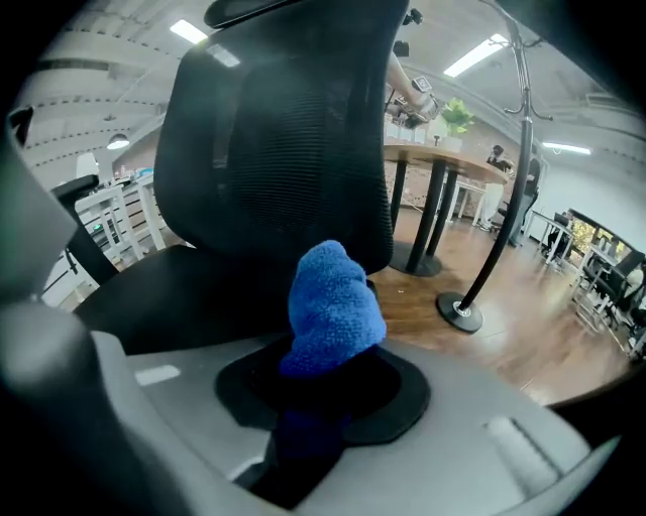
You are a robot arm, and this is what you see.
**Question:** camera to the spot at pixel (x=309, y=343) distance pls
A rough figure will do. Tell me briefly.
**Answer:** About 10 cm.

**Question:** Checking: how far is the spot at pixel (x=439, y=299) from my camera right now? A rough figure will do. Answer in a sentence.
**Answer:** It's roughly 75 cm from the lens.

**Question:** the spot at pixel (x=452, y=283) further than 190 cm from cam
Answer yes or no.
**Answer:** No

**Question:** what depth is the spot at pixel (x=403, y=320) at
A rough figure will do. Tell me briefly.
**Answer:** Roughly 66 cm from the viewpoint.

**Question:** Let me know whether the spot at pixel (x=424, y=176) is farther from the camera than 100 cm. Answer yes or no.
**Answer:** Yes

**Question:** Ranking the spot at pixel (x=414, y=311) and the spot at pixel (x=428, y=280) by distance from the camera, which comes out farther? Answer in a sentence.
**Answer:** The spot at pixel (x=428, y=280) is more distant.

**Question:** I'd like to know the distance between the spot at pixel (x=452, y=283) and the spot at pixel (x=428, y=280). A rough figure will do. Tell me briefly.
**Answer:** Around 20 cm, point to point.

